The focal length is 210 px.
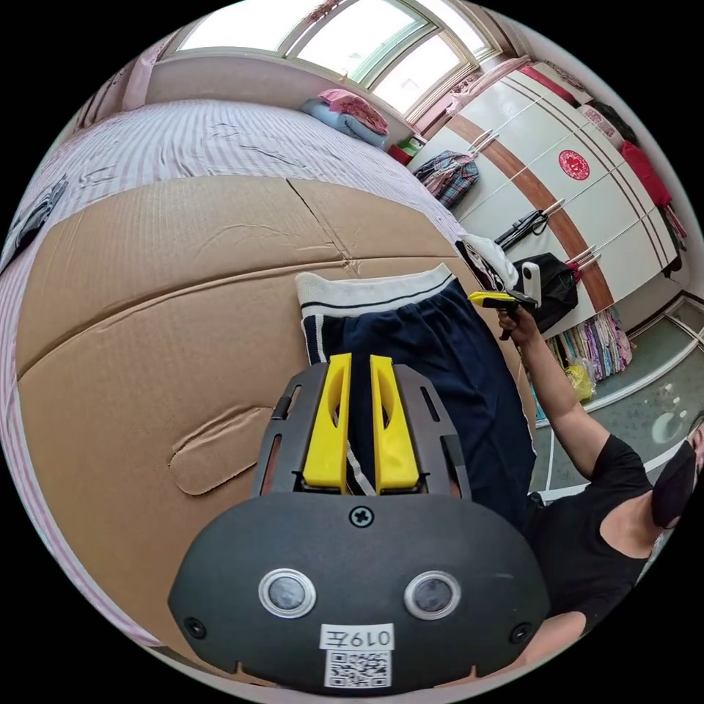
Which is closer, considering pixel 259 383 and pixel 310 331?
pixel 259 383

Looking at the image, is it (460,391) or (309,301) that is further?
(460,391)

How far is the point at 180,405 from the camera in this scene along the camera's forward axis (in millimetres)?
138

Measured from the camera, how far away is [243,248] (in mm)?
227

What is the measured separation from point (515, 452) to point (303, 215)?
0.735 metres

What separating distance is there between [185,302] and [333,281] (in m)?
0.184

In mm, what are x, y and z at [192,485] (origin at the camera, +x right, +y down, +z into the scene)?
(-133, 105, 118)

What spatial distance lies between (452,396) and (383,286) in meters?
0.220

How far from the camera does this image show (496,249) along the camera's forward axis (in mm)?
856

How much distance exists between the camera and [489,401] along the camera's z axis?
40.4 cm

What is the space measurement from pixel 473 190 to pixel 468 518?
8.875 ft

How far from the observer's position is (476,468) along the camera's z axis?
299mm

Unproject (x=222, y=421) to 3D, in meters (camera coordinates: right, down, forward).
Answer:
(-0.117, 0.056, 0.156)

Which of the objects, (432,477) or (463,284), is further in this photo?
(463,284)

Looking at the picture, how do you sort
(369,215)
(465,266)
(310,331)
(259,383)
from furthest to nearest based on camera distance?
(465,266), (369,215), (310,331), (259,383)

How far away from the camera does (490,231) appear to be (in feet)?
5.431

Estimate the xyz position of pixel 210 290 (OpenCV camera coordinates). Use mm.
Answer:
(-157, -73, 187)

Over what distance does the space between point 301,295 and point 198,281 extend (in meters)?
0.122

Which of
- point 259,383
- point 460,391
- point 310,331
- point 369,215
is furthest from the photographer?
point 369,215

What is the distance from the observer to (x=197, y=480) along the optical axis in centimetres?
12.2

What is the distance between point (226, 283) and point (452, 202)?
2.471 meters

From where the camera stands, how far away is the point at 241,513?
0.044m

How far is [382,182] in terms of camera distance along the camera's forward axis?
761 mm
